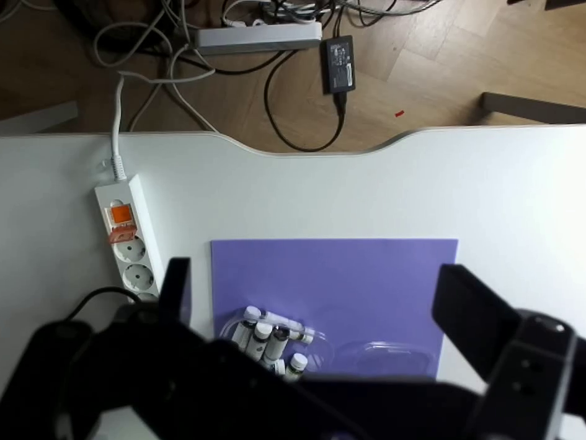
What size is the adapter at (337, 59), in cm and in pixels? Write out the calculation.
Actual span ≈ 13.2 cm
Edge pixels: (336, 38), (339, 92)
Span in pixels = √((339 - 336)² + (92 - 38)²) = 54 px
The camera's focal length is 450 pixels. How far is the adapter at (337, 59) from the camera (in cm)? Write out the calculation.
Depth = focal length · actual span / span in pixels = 450 · 13.2 / 54 = 110.0 cm
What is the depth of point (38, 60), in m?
1.281
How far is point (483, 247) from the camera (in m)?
0.601
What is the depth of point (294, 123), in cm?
129.3
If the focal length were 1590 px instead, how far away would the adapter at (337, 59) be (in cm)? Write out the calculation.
Depth = focal length · actual span / span in pixels = 1590 · 13.2 / 54 = 388.7 cm
